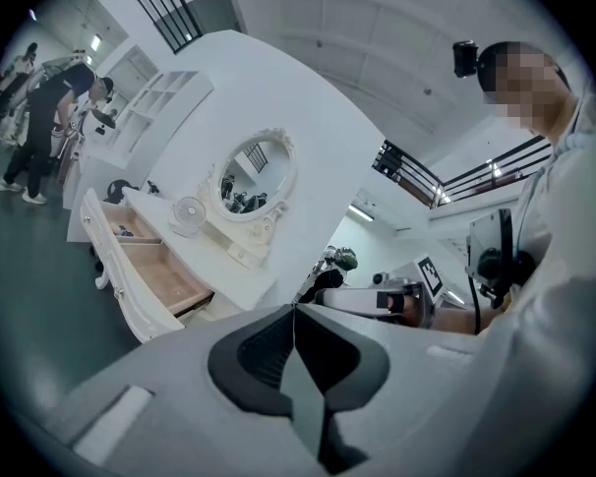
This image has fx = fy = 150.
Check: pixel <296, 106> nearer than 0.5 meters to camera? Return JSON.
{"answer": false}
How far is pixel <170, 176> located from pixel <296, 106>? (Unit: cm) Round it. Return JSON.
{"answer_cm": 118}
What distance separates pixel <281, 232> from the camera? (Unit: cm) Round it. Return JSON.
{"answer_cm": 91}
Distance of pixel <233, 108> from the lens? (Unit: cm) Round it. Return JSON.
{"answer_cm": 96}
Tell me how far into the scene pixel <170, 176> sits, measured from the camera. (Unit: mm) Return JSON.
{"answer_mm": 955}
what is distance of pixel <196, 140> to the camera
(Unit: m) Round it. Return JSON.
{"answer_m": 0.97}
